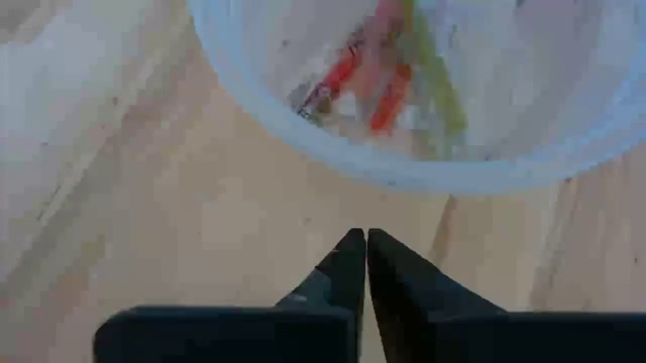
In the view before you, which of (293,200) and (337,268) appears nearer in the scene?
(337,268)

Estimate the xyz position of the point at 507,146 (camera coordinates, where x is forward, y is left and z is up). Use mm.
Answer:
(161, -90, 19)

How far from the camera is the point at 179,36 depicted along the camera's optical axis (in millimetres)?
190

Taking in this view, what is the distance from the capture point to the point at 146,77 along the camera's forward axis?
0.598ft

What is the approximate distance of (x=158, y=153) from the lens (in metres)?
0.168

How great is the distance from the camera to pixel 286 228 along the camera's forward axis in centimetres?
15.4

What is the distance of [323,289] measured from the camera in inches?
2.48

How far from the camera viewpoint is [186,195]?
0.161m

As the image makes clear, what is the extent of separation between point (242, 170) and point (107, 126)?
0.264ft

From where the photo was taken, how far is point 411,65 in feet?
0.582

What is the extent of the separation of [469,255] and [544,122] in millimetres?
80

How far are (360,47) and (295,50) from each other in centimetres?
3.7

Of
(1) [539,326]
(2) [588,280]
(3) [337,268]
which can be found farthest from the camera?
(2) [588,280]

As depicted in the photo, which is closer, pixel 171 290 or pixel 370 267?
pixel 370 267

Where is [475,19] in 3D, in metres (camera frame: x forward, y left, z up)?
(0.184, -0.085, 0.093)

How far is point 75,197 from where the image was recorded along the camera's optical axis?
0.163 metres

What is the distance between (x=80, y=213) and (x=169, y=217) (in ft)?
0.150

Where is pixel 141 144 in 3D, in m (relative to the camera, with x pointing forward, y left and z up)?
(0.170, 0.096, 0.021)

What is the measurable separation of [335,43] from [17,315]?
20.4 cm

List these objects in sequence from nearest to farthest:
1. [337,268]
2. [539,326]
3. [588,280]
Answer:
[539,326]
[337,268]
[588,280]

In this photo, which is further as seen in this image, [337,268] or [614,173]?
[614,173]

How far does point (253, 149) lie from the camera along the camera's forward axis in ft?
0.547

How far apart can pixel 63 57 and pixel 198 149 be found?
0.346 feet
